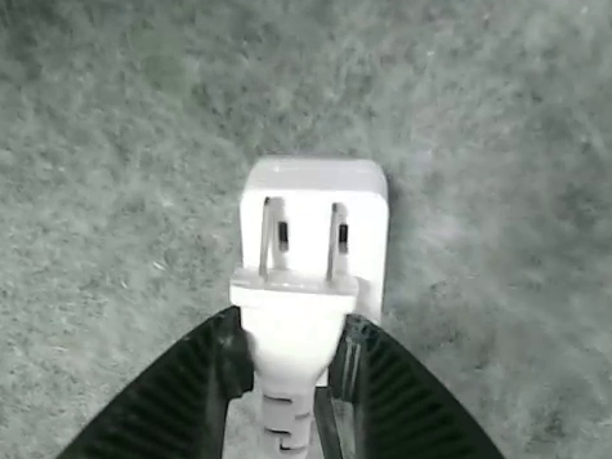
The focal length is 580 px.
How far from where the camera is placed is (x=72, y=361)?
0.562 feet

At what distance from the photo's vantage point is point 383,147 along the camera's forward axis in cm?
13.4

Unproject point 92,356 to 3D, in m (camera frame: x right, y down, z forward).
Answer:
(-0.062, 0.037, 0.170)

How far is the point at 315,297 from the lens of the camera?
0.385ft

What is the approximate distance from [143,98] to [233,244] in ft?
0.136

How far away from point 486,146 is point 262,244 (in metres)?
0.056

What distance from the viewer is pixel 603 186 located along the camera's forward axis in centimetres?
13.6

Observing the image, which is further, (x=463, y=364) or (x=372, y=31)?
(x=463, y=364)

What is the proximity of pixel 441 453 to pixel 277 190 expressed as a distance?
0.062m

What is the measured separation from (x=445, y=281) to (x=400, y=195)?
0.091 ft

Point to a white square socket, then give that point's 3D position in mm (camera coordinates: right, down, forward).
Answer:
(316, 205), at (2, -5, 126)

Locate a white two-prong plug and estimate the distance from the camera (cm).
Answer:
[289, 302], 11.8 cm

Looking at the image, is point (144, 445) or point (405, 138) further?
point (405, 138)

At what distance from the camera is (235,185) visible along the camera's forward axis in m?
0.141

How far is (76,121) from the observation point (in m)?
0.136

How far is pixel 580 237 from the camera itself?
143 mm

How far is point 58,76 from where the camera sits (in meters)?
0.131

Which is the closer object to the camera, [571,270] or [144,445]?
[144,445]

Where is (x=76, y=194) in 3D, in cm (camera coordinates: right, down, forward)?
(-5.6, -0.9, 14.5)
